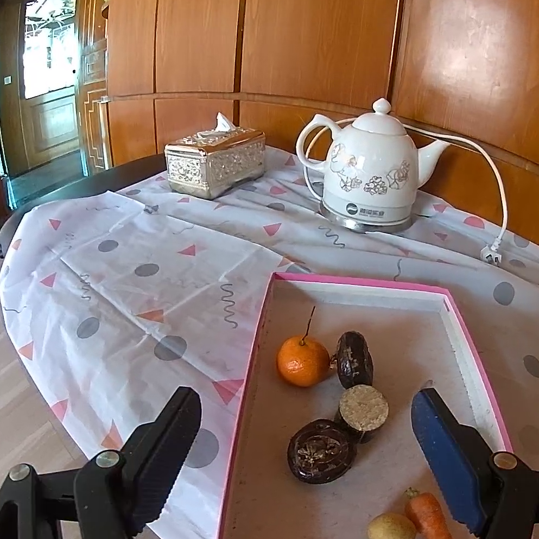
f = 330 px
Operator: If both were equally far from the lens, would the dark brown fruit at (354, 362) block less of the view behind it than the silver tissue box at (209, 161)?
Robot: yes
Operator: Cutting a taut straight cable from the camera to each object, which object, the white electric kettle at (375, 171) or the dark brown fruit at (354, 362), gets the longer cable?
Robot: the white electric kettle
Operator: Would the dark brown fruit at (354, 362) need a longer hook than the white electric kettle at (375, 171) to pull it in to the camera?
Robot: no
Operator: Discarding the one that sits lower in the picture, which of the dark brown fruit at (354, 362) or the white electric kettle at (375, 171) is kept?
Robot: the white electric kettle
